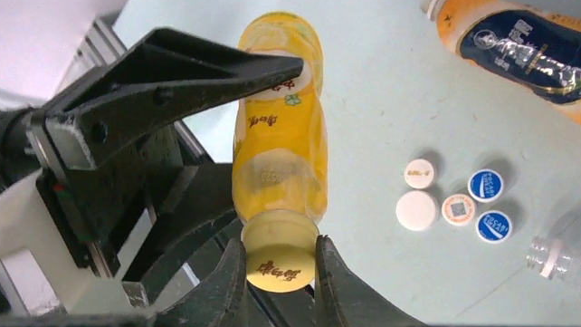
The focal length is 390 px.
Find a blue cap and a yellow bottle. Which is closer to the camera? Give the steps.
Blue cap: pixel (495, 224), depth ≈ 33.7 cm
Yellow bottle: pixel (279, 148), depth ≈ 16.9 cm
Compare the depths: 16.9 < 33.7
Answer: yellow bottle
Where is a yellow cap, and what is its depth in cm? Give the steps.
Pixel: (279, 235)
Edges: (280, 210), (280, 292)
Size in pixels = 292 − 210 = 82 px
True size ≈ 3.0 cm
Distance from the camera = focal length × true size / size in pixels = 390 × 3.0 / 82 = 14.3 cm
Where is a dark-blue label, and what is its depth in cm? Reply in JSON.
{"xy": [538, 52], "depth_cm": 29.4}
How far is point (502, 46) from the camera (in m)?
0.306
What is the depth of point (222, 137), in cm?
52.1
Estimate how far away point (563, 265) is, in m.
0.293
